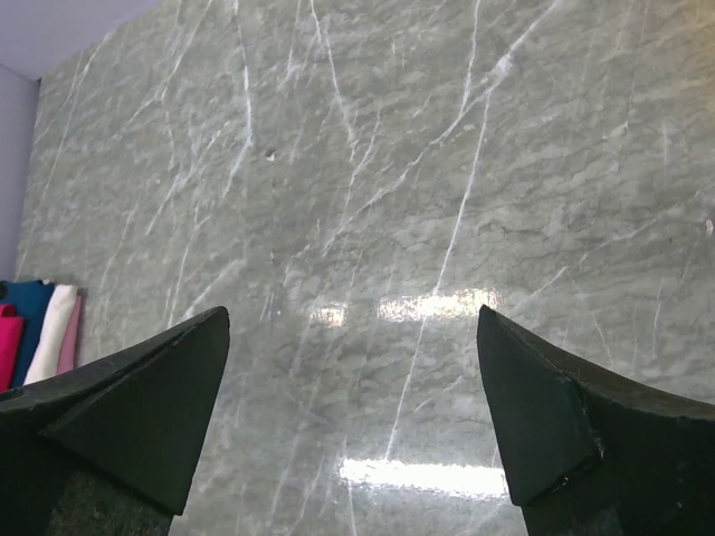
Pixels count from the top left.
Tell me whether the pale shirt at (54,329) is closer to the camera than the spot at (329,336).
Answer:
no
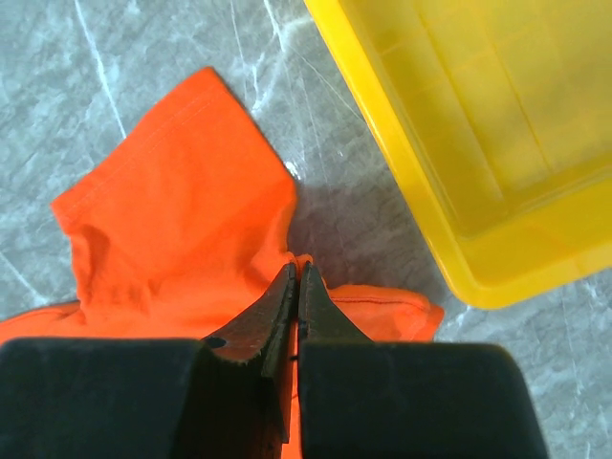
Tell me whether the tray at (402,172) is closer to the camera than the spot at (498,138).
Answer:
yes
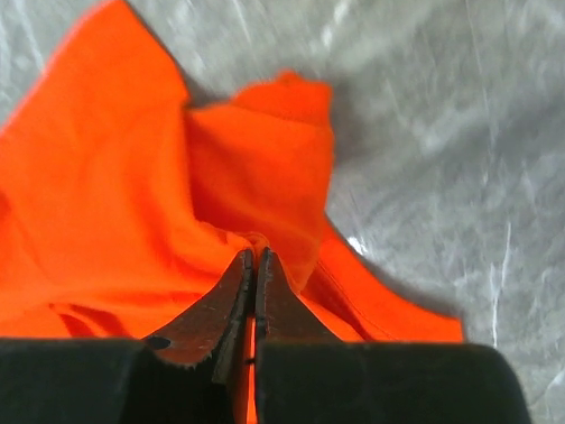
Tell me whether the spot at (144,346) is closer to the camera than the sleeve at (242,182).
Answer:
yes
